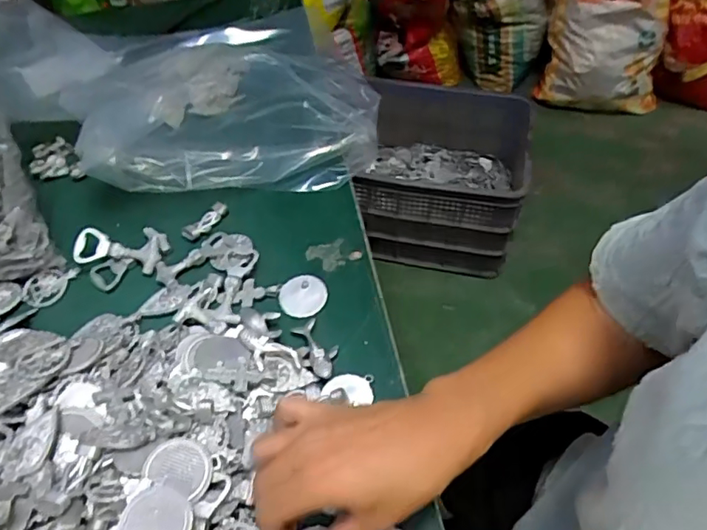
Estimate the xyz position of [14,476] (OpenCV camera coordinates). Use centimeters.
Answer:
(-19.8, 12.4, 32.3)

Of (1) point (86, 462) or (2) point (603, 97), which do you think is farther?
(2) point (603, 97)

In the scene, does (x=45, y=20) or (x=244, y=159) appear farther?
(x=45, y=20)

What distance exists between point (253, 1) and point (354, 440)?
24.62 inches

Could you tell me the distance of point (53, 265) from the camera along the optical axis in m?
0.468

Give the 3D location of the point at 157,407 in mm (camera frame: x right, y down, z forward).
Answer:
(-130, 95, 367)

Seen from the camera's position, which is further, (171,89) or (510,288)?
(510,288)

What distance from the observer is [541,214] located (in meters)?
1.529

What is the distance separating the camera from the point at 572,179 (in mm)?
1663

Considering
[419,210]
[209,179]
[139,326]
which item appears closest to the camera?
[139,326]

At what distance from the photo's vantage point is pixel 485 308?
4.180 ft

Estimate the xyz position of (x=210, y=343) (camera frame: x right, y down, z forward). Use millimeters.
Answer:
(-102, 56, 394)

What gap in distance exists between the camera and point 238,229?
485 mm

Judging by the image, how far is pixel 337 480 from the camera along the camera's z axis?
0.931 feet

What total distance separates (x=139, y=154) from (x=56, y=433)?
25.5cm

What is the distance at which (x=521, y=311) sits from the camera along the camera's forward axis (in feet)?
4.109

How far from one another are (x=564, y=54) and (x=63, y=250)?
1.595 m

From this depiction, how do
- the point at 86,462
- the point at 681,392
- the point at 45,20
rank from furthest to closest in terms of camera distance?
the point at 45,20, the point at 86,462, the point at 681,392

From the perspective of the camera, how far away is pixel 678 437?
20.0cm

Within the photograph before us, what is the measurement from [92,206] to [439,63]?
149.9 centimetres

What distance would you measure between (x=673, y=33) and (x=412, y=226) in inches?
40.41

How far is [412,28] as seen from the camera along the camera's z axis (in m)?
1.639

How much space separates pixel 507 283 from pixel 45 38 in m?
1.008
